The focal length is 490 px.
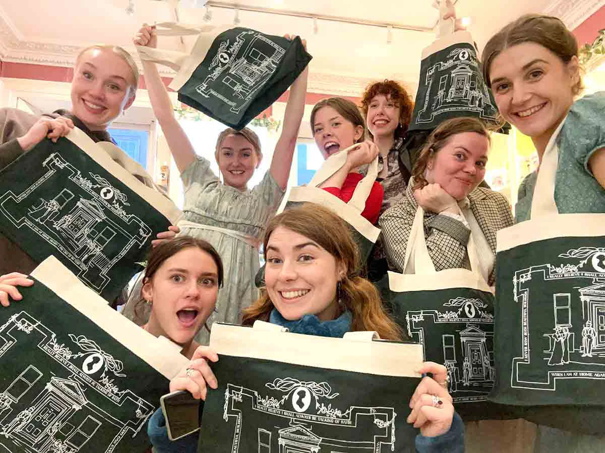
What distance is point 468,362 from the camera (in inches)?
52.1

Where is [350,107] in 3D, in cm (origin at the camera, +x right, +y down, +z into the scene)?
(20, -50, 204)

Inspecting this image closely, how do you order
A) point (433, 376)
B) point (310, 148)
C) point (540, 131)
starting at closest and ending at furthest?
point (433, 376) < point (540, 131) < point (310, 148)

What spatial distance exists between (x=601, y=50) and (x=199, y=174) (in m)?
2.65

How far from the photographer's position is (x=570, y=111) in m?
1.13

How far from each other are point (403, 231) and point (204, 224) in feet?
2.69

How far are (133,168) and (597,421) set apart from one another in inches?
59.9

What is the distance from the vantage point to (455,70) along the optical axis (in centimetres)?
179

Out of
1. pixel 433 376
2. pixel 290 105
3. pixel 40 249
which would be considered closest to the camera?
pixel 433 376

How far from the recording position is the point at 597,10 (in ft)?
11.1

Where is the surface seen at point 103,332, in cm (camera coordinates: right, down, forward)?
(-48, 25, 117)

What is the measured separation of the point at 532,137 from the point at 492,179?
9.09ft

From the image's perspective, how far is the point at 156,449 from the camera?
1.10 meters

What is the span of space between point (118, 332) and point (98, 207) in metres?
0.57

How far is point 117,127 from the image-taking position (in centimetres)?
476

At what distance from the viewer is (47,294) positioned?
1.19 metres

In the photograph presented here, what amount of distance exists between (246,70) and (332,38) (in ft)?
8.36

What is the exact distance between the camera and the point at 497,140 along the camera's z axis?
3.98 metres

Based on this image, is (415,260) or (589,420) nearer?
(589,420)

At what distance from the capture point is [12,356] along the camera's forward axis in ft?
3.76

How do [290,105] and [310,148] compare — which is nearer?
[290,105]

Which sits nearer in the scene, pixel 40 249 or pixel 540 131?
pixel 540 131

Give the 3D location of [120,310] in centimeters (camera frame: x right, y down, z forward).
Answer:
(-81, 37, 217)
